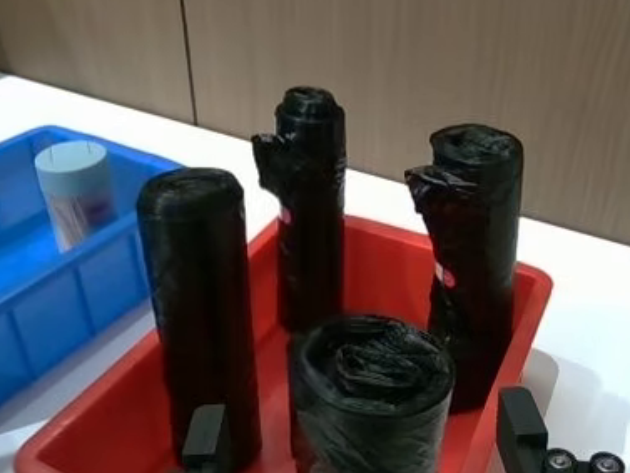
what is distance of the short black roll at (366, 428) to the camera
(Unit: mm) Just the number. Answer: 177
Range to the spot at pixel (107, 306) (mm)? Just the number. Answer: 439
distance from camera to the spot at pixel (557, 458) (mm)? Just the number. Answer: 139
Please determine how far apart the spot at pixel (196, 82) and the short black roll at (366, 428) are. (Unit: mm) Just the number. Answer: 581
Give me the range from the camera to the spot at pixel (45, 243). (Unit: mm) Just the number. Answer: 531
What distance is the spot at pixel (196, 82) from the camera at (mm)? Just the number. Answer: 698
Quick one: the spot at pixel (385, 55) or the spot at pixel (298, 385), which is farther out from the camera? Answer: spot at pixel (385, 55)
